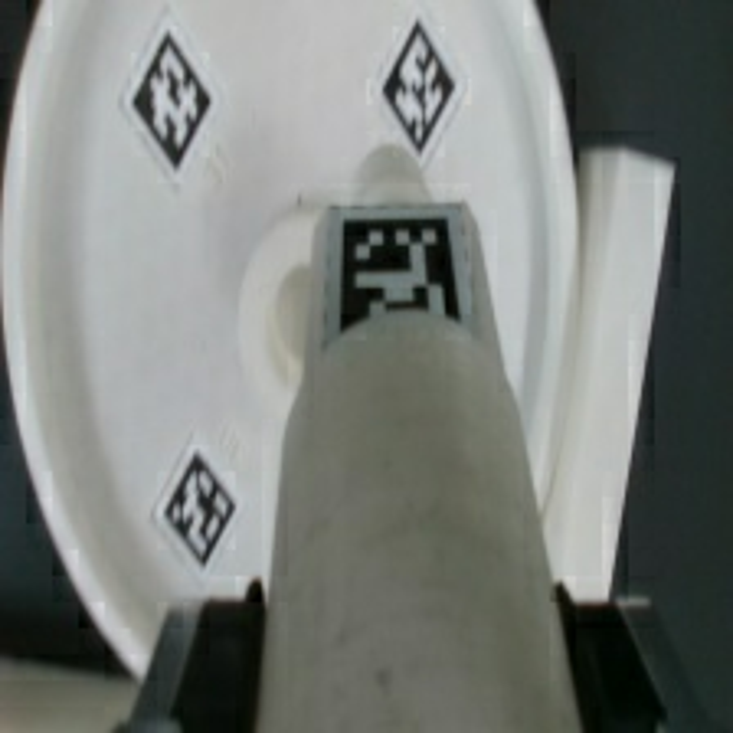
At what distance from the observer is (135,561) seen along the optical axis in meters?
0.197

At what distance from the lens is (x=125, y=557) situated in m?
0.195

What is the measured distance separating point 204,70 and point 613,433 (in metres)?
0.164

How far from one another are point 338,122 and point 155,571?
11.8 cm

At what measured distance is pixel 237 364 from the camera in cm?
19.4

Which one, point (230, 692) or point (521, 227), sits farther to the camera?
point (521, 227)

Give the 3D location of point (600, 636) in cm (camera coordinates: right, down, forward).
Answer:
(3.4, 2.3, 7.8)

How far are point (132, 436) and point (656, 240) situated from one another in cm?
19.5

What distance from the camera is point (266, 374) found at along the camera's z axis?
0.171m

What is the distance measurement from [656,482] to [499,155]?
10.8cm

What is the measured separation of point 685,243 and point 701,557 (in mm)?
81

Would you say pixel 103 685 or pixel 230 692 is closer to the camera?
pixel 230 692

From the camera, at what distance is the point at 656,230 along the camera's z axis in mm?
184

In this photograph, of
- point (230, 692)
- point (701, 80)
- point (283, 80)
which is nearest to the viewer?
point (230, 692)

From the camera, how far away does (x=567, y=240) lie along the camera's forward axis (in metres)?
0.193

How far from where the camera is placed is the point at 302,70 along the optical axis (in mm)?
186

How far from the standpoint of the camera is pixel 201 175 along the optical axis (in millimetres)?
186

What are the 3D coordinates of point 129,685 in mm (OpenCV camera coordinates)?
(-97, 73, 207)

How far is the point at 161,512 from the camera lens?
198 mm

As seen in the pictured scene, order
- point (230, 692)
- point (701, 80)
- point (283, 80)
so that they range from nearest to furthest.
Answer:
1. point (230, 692)
2. point (283, 80)
3. point (701, 80)

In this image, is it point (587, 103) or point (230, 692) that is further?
point (587, 103)

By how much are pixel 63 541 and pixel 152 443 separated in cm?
3.4

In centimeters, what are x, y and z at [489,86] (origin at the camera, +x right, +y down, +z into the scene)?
(4.4, -5.8, 19.3)
